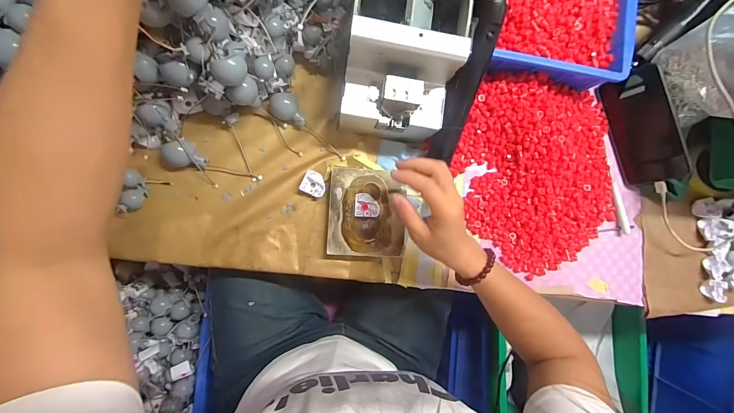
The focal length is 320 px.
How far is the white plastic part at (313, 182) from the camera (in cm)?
42.5
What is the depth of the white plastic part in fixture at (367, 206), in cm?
41.2
